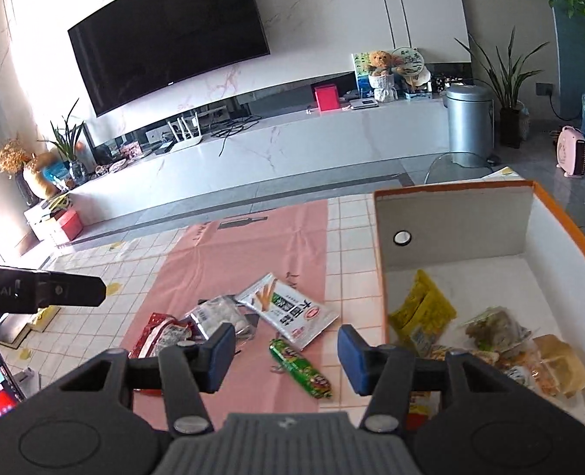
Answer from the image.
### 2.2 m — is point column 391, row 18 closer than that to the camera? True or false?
true

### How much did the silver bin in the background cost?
I can't tell the price of the bin from a photo.

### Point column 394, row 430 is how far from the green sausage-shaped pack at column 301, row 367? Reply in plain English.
roughly 0.257 m

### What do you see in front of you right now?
I see a table with several packaged items on a pinkish surface, an open box holding more packages on the right, and a counter with plants and a dark screen behind.

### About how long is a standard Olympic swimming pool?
50 metres.

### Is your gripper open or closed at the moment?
My gripper is open.

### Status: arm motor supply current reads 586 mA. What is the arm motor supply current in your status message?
The arm motor supply current is 586 mA.

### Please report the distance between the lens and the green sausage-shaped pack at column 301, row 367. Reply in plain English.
Close to 0.294 m.

